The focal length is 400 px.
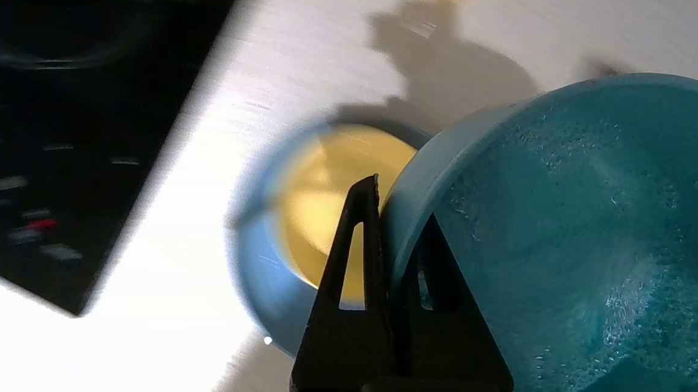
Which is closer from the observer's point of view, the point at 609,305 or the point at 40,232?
the point at 609,305

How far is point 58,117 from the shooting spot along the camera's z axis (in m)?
0.318

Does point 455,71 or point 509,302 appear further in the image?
point 455,71

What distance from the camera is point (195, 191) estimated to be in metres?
0.316

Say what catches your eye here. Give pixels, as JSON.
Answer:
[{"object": "wet teal bowl", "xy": [561, 240]}]

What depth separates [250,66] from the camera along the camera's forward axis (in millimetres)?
330

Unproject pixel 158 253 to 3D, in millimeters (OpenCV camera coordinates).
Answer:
(-154, 47, 315)

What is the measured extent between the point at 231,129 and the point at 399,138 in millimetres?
140

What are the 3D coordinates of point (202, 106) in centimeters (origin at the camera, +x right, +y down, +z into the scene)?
(-12.1, -7.3, 32.5)

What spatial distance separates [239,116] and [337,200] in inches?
4.26

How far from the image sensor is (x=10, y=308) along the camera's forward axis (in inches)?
12.31

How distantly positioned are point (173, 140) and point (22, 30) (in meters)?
0.151

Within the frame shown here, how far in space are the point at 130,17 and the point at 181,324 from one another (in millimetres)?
258

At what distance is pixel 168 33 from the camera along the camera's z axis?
0.327 metres

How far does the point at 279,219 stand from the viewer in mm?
308

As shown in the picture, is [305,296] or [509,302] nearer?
[509,302]

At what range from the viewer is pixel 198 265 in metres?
0.316

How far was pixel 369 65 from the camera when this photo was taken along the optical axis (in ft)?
1.107
